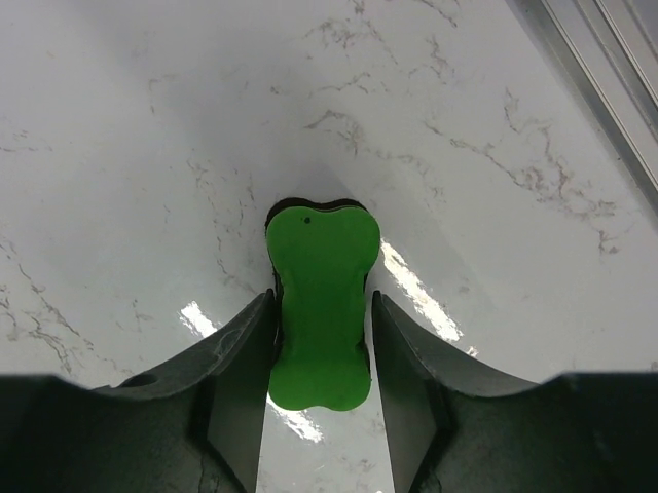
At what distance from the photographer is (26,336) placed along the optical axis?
0.500 ft

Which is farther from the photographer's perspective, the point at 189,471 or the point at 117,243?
the point at 117,243

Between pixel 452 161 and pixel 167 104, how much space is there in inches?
4.04

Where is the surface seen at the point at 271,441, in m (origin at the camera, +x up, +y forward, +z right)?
(-0.081, 0.167, -0.023)

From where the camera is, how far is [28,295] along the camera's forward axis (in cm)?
14.9

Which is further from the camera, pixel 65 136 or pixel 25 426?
pixel 65 136

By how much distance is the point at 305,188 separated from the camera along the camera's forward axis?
0.477 feet

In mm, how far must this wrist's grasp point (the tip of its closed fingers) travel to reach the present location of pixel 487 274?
65

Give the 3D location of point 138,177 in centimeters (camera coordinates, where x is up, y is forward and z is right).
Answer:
(2.5, 14.2, -6.7)

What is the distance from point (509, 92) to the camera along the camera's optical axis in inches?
5.58

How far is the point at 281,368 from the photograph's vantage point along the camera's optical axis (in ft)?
0.450

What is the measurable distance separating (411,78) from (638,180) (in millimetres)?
96

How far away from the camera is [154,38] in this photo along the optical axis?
13.3 centimetres

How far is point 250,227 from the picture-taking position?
0.484 ft

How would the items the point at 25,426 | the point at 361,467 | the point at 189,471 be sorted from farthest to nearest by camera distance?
the point at 361,467
the point at 189,471
the point at 25,426

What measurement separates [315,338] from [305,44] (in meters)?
0.100

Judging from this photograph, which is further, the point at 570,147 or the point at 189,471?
the point at 570,147

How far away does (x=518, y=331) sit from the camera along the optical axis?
161mm

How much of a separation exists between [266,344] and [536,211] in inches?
4.35

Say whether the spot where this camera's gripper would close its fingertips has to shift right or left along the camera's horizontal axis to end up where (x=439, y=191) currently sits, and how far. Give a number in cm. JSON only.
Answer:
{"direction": "right", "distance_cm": 4.3}

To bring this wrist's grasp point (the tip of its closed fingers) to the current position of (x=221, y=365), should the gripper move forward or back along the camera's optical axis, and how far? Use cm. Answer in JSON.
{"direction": "back", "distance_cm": 6.5}

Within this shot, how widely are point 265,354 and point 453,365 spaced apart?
0.062 m

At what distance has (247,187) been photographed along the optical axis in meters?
0.144

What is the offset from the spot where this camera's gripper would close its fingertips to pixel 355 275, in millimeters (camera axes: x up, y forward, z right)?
(11, -16, 11)

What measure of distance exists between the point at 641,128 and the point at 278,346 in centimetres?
15.7

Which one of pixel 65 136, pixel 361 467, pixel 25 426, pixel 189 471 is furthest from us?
pixel 361 467

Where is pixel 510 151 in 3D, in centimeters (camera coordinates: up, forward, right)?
(3.5, 14.6, 6.7)
